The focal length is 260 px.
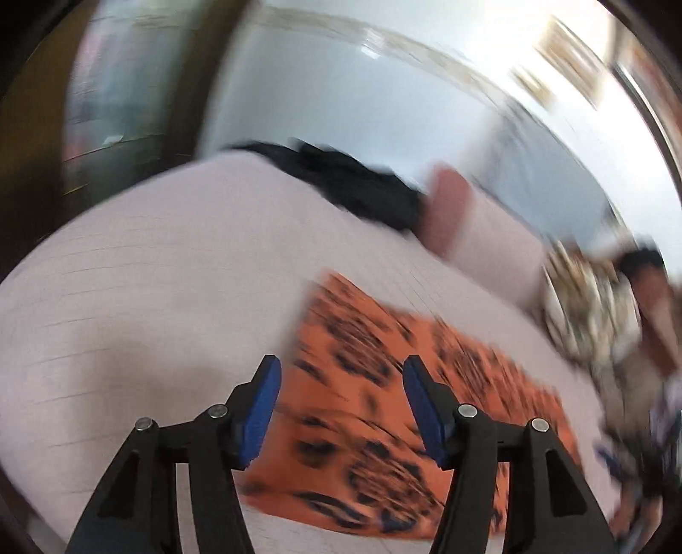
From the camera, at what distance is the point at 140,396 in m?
0.133

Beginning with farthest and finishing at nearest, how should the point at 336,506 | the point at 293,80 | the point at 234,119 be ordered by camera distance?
the point at 234,119 > the point at 293,80 > the point at 336,506

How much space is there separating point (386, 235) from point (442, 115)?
0.567 metres

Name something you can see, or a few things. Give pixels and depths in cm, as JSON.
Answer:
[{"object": "pale pink bed cover", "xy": [149, 298], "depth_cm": 19.4}, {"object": "pink pillow", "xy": [448, 212], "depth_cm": 63.0}, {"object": "black garment", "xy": [353, 187], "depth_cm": 53.7}]

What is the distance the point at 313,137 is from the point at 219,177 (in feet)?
1.779

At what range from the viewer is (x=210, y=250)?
0.277 m

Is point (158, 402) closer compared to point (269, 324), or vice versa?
point (158, 402)

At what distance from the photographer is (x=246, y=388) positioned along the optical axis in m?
0.090

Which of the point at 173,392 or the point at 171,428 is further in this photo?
the point at 173,392

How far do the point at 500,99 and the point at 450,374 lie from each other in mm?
935

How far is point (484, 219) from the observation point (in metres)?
0.618

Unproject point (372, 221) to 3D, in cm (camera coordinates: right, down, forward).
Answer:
(7.0, -15.2, 54.8)

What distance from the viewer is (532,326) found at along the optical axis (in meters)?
0.581

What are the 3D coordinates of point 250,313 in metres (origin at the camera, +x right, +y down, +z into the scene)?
(-0.086, 0.020, 0.238)

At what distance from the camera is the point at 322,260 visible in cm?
36.0

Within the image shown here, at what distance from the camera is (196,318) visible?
20.4 cm

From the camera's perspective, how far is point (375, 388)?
215mm

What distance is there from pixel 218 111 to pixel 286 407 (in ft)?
3.395
